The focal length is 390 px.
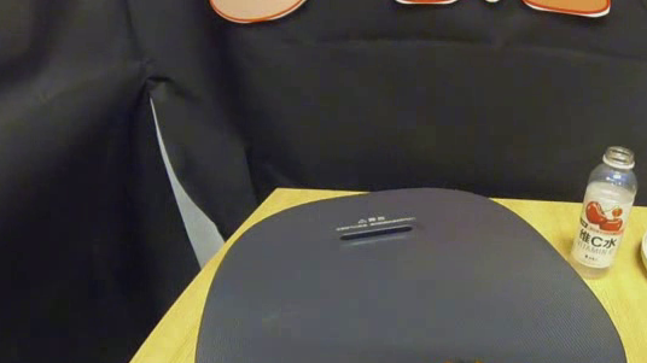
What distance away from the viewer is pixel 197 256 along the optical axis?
1075 mm

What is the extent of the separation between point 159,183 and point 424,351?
93.9 cm

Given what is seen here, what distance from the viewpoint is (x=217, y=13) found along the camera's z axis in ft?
2.508

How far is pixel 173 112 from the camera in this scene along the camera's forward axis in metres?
0.931

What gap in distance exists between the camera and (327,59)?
0.701 meters

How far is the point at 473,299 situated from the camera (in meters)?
0.182

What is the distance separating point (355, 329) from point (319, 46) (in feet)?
2.075

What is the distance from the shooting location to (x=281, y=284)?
22.6 cm

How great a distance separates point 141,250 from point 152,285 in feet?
0.370

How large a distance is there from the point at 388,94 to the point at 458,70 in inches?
5.43

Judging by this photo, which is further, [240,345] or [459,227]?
[459,227]

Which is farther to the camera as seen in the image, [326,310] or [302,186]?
[302,186]

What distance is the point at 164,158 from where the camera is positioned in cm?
96.5

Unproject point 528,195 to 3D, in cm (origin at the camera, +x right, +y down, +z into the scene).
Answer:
(39.0, 2.8, 66.4)

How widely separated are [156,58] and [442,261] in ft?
2.977

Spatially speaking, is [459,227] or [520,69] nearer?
[459,227]

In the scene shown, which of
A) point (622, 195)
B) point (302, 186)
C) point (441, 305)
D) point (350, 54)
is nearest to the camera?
point (441, 305)

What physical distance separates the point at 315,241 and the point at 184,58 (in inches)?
31.47

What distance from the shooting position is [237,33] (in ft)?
2.494

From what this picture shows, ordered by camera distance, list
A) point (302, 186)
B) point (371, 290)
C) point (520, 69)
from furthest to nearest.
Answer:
point (302, 186) > point (520, 69) > point (371, 290)

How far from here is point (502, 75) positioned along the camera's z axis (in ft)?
1.878

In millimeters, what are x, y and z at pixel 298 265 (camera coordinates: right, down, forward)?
(-17, 59, 239)

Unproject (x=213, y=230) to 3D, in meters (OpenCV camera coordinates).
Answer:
(-0.321, 0.148, 1.064)
